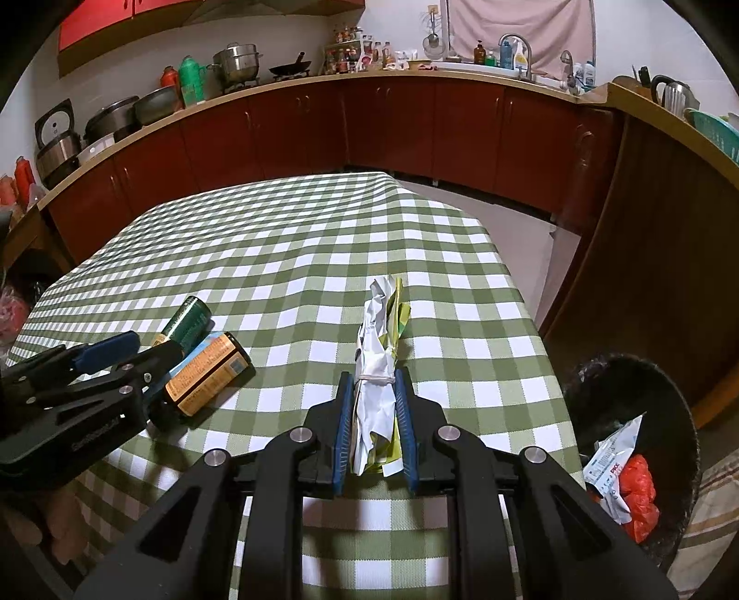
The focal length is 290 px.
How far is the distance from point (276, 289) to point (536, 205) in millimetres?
1614

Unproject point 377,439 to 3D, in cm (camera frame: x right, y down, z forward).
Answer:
(0.1, 4.8, 9.9)

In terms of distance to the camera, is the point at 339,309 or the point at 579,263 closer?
the point at 339,309

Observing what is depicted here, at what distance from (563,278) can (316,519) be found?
1.976 ft

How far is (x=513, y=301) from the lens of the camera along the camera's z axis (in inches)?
6.77

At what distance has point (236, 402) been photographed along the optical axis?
0.454ft

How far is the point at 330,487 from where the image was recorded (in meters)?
0.063

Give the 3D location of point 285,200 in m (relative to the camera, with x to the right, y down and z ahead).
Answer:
(-0.119, -0.148, 0.347)

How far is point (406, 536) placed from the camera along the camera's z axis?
89 millimetres

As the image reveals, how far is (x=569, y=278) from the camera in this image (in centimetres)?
46.5

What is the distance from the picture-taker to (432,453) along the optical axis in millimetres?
73

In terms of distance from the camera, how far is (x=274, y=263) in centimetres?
22.0

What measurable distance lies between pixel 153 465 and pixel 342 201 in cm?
31.4

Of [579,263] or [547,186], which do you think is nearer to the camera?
[579,263]

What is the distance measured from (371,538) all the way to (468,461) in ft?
0.207

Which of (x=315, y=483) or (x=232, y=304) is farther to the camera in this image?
(x=232, y=304)

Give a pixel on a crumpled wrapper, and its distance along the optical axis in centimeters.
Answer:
(377,369), 11.4 centimeters

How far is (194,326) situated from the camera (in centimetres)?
15.7
